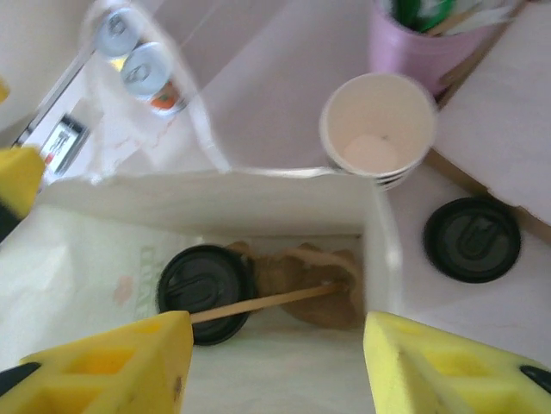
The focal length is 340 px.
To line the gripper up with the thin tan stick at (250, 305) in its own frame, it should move 22 mm left and 126 mm down.
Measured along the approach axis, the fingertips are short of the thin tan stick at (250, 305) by 144 mm.
